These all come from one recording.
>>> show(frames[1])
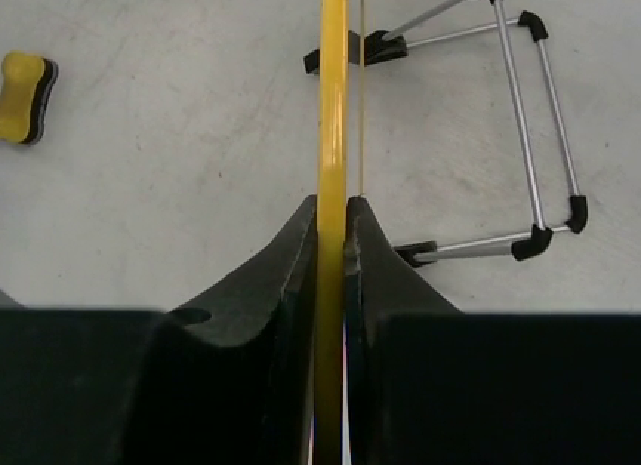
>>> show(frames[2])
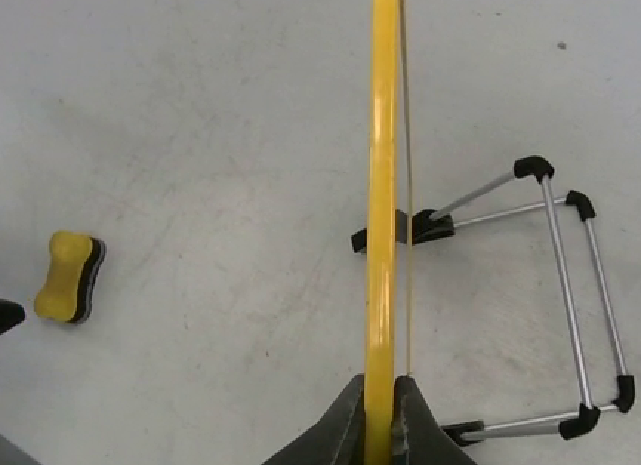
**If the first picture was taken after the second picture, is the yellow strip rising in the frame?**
Yes.

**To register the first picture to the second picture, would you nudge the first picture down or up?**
Down.

